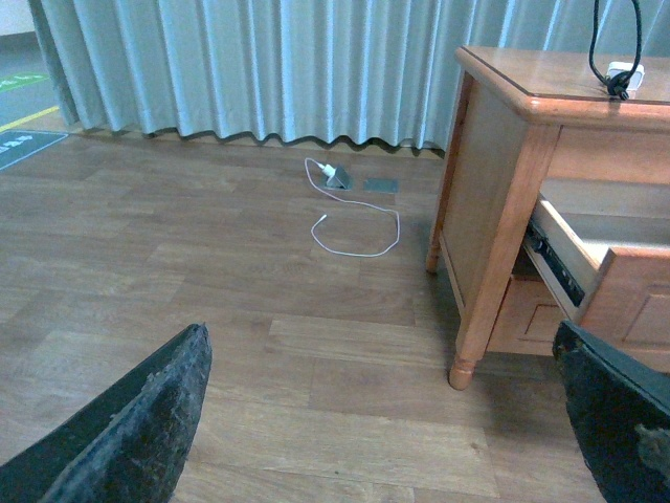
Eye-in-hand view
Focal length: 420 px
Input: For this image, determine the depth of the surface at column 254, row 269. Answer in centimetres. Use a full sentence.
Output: Measured from the camera, the surface at column 254, row 269 is 103 cm away.
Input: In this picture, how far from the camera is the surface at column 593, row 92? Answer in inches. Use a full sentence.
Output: The range from the camera to the surface at column 593, row 92 is 18 in.
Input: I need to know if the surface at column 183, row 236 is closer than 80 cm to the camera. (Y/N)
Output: N
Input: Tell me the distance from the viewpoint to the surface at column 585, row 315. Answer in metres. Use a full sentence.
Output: The estimated depth of the surface at column 585, row 315 from the camera is 0.39 m.
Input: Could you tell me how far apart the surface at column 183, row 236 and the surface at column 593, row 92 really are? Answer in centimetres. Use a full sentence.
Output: The distance of the surface at column 183, row 236 from the surface at column 593, row 92 is about 99 cm.
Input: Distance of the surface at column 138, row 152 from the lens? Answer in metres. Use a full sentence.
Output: The surface at column 138, row 152 appears at a camera distance of 1.65 m.
